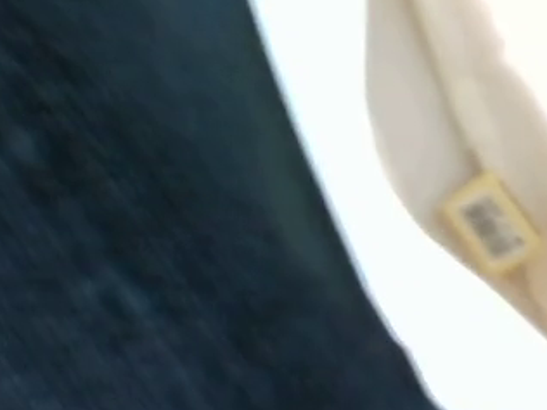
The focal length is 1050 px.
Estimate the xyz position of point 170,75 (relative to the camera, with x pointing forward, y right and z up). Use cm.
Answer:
(38.2, -3.8, 4.8)

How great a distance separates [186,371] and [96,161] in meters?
0.082

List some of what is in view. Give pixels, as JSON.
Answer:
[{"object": "eraser", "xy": [489, 218]}]

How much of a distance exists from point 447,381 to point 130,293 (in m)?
0.118

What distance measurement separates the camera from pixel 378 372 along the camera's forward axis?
1.283 ft

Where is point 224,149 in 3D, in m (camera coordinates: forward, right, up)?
(0.385, -0.018, 0.020)

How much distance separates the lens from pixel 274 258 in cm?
38.6

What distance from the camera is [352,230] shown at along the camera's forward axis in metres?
0.384

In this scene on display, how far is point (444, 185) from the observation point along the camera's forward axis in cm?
38.1

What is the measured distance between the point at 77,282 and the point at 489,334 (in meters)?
0.145

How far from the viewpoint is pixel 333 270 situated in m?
0.390

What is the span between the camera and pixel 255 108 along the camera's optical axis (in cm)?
38.7

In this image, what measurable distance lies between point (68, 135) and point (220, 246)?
6.8 cm

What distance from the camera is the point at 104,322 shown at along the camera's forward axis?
1.233 ft

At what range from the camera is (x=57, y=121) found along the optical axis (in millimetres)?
375
